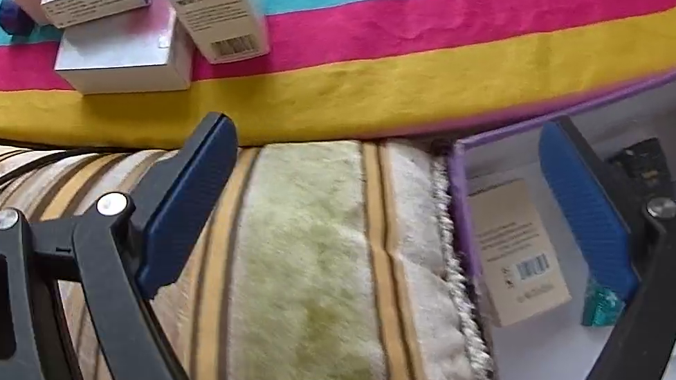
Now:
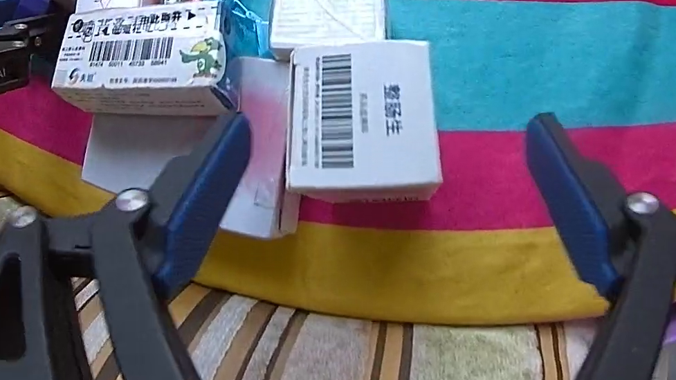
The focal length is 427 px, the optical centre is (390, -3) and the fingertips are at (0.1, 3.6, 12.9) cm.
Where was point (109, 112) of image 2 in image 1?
[76, 22]
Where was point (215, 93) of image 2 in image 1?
out of view
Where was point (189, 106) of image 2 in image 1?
out of view
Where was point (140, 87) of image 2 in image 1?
out of view
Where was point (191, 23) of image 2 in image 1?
out of view
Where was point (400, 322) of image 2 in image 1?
[256, 144]
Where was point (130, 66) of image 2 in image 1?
out of view
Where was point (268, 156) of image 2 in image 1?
[166, 21]
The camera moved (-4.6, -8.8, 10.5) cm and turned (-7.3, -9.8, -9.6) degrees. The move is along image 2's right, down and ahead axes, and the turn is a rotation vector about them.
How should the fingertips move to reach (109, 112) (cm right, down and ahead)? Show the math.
Same point in image 1: (76, 22)
Lens distortion: too large to triangulate
Depth ≈ 13.6 cm
Right of the camera ≈ -11.0 cm
Down from the camera ≈ 4.5 cm
From the fingertips = (right, down, depth) − fingertips = (-11.0, 4.5, 13.6) − (0.1, 3.6, 12.9) = (-11.1, 0.9, 0.7) cm
Between the fingers? no
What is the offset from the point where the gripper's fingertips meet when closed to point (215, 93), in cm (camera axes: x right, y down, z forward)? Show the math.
Same point in image 1: out of view, so can't triangulate
Depth ≈ 12.4 cm
Right of the camera ≈ -5.5 cm
Down from the camera ≈ 3.0 cm
From the fingertips = (right, down, depth) − fingertips = (-5.5, 3.0, 12.4) − (0.1, 3.6, 12.9) = (-5.6, -0.6, -0.5) cm
Between the fingers? no
